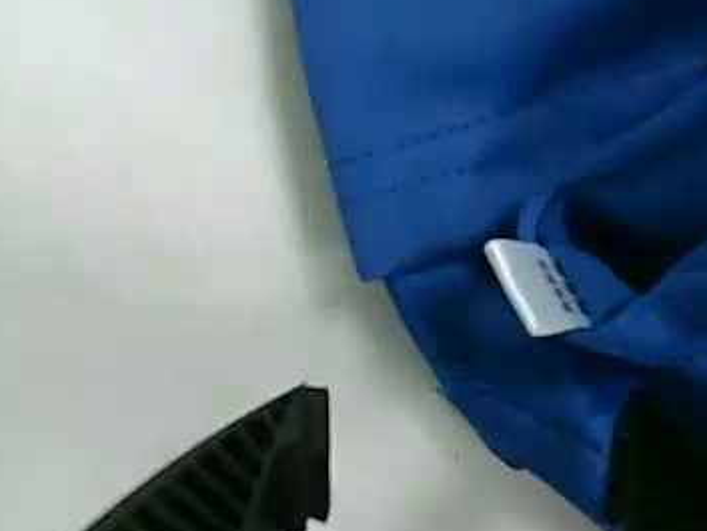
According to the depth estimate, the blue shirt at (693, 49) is 6 in from the camera.
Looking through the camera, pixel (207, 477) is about 4 in away.
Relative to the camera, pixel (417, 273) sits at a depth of 6 in.
